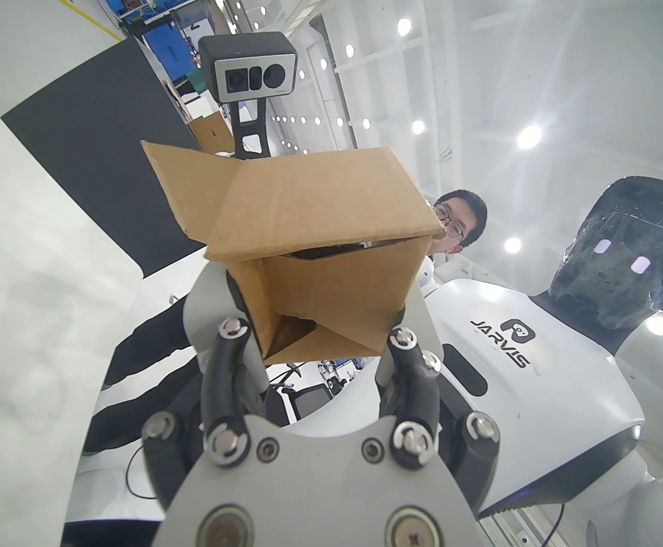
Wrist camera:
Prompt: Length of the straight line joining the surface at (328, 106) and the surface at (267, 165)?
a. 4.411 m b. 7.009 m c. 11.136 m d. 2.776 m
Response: b

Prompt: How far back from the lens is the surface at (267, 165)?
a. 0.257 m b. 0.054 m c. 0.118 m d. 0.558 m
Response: c

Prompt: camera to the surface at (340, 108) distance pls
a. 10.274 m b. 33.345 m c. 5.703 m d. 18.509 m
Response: c

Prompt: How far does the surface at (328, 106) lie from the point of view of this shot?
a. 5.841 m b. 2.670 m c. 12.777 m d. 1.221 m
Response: a

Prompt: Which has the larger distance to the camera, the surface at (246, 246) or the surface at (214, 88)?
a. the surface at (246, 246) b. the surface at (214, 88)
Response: b

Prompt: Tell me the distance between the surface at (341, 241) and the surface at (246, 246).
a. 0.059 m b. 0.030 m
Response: b

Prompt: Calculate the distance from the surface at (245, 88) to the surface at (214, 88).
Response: 0.023 m

